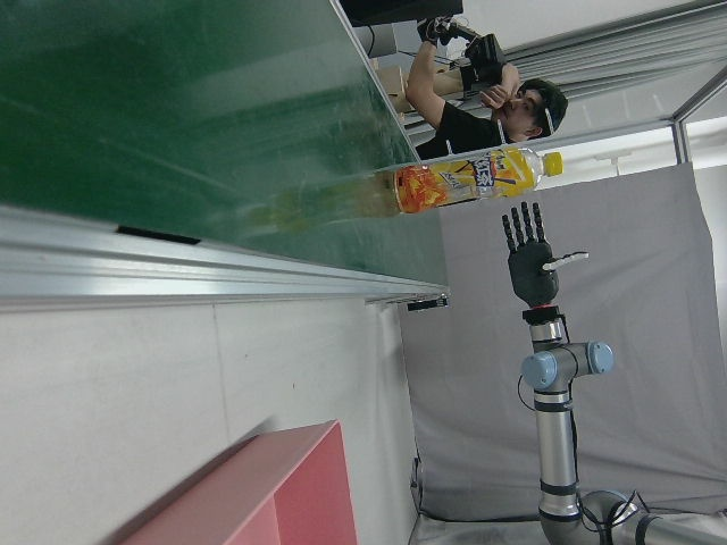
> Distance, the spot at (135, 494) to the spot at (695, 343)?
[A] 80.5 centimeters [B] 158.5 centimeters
[B]
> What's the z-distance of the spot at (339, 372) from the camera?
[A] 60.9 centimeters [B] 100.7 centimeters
[B]
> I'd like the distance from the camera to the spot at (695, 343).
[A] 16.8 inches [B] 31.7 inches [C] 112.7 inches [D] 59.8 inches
[D]
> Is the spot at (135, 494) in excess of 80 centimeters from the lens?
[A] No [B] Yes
[A]
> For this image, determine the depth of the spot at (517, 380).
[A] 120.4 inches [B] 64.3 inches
[B]
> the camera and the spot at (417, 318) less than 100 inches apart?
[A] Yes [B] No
[A]
